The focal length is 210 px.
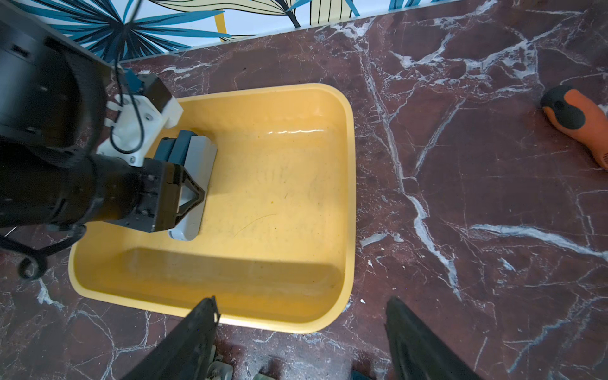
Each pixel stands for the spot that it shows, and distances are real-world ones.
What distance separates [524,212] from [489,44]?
0.221 m

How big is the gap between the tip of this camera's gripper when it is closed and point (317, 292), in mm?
172

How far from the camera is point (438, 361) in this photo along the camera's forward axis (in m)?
0.061

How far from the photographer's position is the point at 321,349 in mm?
242

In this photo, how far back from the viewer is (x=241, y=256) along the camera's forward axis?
28.9 cm

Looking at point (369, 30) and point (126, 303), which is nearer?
point (126, 303)

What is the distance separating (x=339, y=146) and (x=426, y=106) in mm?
129

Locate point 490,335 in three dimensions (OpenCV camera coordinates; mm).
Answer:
(191, 138, 212)

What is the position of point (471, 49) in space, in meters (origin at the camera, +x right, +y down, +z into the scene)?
(0.245, -0.181, 0.301)

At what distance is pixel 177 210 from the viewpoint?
0.771ft

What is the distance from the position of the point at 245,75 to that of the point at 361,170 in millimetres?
264

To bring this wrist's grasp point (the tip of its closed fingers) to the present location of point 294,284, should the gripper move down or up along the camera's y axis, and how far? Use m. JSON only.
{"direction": "down", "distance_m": 0.062}

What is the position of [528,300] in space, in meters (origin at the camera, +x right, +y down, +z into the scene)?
(0.231, 0.106, 0.213)

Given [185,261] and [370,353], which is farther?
[185,261]

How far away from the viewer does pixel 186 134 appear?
0.328 metres

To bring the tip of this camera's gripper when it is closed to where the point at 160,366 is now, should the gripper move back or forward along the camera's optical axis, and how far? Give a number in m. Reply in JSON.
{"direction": "back", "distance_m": 0.034}

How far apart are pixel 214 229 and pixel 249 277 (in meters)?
0.083

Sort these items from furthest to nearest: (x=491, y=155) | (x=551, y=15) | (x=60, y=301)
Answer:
1. (x=60, y=301)
2. (x=551, y=15)
3. (x=491, y=155)

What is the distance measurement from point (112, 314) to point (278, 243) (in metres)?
0.271

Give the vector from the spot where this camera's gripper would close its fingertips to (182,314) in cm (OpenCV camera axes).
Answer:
(-11.8, 7.0, 12.0)

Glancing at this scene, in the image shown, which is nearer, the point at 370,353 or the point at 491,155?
the point at 370,353

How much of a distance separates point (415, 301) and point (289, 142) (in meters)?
0.247

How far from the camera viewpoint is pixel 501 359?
0.206 metres

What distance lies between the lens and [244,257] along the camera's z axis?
28.8 cm

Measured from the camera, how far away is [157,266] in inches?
12.33

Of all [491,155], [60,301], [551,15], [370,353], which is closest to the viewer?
[370,353]

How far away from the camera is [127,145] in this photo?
0.704 feet
